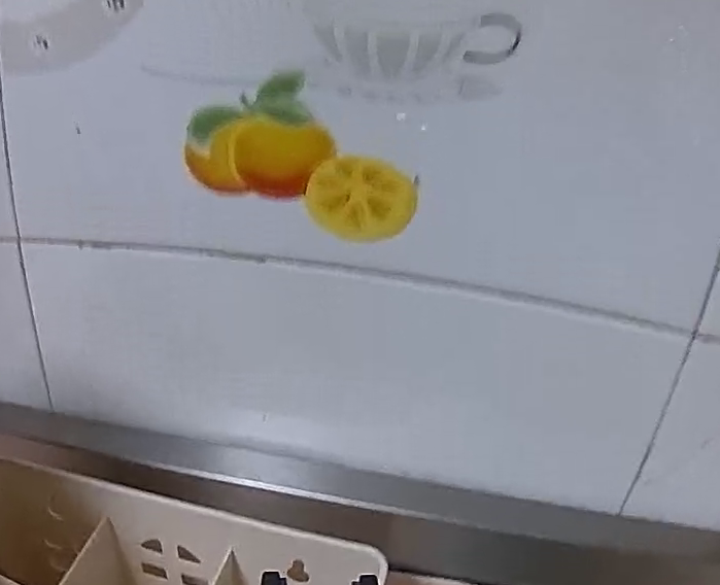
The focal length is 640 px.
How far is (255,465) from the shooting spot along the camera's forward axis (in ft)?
1.039

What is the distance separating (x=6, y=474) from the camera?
0.262 metres

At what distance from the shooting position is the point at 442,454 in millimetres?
309

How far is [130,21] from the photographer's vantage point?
0.796 feet

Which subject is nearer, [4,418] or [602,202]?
[602,202]

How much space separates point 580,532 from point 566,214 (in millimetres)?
161

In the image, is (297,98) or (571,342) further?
(571,342)

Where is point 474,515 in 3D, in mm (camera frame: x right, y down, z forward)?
(59, 109, 300)

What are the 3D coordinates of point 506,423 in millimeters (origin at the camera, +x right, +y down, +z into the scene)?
(71, 61, 295)

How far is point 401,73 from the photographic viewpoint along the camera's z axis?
0.238 meters

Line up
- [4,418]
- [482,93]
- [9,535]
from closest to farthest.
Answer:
[482,93] → [9,535] → [4,418]

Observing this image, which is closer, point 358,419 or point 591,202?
point 591,202

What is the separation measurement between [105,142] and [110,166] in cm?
1.2

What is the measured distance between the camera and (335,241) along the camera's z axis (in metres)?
0.273

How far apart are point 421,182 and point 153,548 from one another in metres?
0.200

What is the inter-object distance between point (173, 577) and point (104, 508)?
0.047 metres

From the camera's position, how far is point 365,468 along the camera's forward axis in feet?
1.053

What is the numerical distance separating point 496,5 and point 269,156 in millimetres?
111

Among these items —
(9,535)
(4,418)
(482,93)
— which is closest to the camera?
(482,93)

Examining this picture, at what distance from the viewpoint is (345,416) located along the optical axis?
1.016 ft

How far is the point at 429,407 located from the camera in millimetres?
299

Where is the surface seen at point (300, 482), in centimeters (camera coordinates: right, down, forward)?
(-3.0, 9.5, 30.9)

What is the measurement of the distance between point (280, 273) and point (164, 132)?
82 mm
